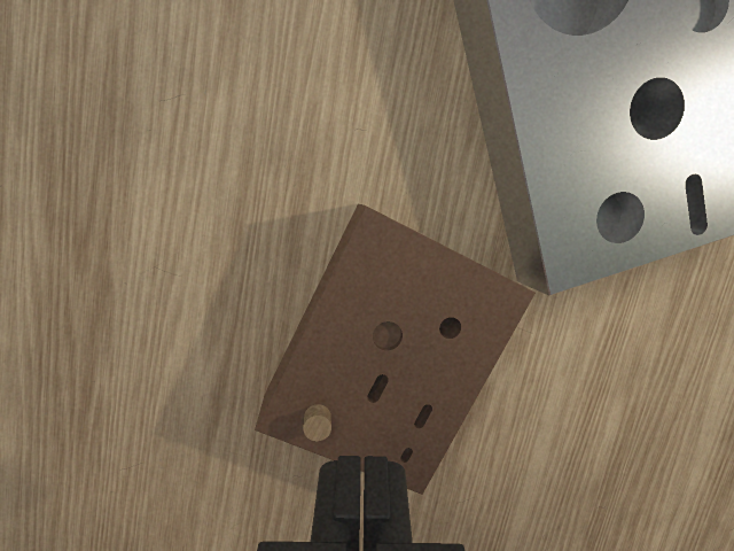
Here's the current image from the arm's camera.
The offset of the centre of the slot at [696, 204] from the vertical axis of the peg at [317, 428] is 19 cm.
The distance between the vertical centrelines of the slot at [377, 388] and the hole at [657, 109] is 17 cm.
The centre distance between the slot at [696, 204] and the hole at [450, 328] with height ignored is 12 cm.
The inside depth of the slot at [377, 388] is 1 cm.
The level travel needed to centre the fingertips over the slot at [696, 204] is 17 cm.
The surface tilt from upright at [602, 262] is 90°.
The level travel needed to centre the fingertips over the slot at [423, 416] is 3 cm.
